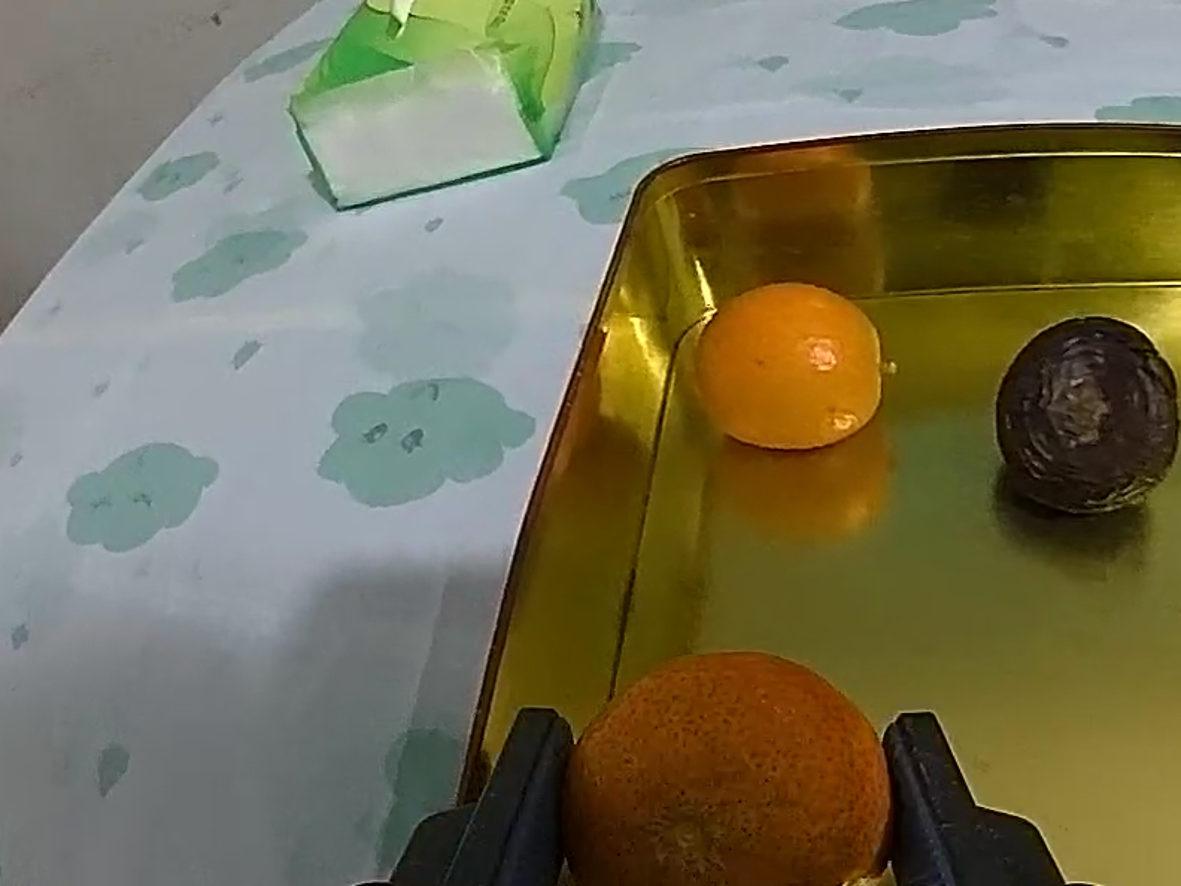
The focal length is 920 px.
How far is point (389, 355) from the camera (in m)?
0.26
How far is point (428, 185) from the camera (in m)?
0.32
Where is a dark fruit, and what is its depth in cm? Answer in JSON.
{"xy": [1087, 415], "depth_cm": 16.7}
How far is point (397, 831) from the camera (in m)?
0.17
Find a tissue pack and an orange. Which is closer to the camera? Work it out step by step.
Tissue pack: pixel (458, 76), depth ≈ 29.0 cm
Orange: pixel (726, 815), depth ≈ 9.8 cm
Comparison: 9.8 < 29.0
Closer to the camera: orange
